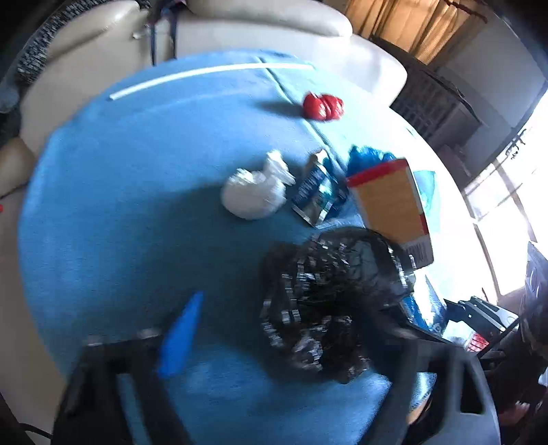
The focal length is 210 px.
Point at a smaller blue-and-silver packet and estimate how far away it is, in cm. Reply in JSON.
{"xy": [319, 195], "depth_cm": 18.5}
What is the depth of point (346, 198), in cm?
20.0
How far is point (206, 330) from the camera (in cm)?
13.3
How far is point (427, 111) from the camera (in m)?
1.280
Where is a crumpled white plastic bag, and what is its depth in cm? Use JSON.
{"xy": [253, 195], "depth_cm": 16.1}
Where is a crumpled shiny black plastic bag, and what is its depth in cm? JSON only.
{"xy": [325, 301], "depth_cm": 10.6}
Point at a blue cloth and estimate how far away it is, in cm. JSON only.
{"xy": [120, 205], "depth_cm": 16.1}
